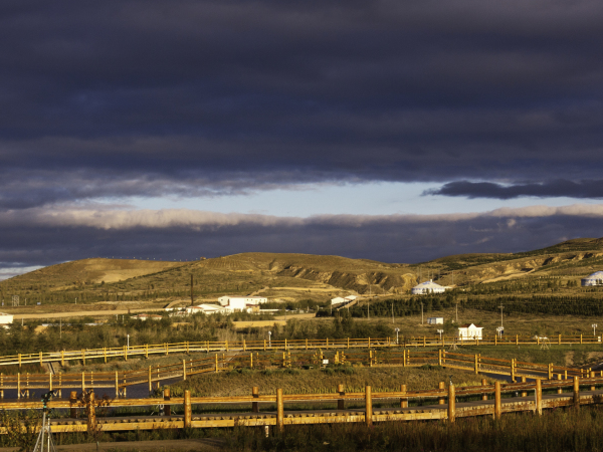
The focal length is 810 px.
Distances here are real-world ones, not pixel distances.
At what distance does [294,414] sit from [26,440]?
409 inches

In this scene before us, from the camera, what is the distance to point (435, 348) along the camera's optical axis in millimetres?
74803

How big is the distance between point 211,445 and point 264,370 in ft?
114

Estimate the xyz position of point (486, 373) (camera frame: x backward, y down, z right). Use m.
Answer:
(-55.96, 10.23, 12.82)

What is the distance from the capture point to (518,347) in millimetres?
75798

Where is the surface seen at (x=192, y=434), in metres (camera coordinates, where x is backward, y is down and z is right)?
(-23.34, 6.12, -3.19)

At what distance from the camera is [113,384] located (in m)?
53.3

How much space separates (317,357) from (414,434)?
132ft

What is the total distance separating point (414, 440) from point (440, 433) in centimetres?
76

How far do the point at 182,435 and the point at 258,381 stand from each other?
28073mm

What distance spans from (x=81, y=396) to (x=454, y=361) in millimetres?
41650

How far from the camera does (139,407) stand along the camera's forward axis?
3567 cm

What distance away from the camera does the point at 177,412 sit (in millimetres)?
30604

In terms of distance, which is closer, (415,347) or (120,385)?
(120,385)

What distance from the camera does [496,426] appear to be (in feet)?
71.8

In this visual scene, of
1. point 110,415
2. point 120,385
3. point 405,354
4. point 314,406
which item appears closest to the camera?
point 110,415

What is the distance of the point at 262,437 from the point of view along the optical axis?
70.9 ft

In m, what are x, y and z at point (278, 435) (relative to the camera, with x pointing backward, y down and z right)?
(-21.95, 5.76, -0.62)

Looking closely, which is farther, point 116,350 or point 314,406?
point 116,350

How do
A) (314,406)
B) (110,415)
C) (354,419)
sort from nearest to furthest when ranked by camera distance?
1. (354,419)
2. (110,415)
3. (314,406)

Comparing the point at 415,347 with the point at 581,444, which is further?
the point at 415,347

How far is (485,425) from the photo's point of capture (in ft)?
72.5

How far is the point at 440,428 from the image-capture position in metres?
21.5
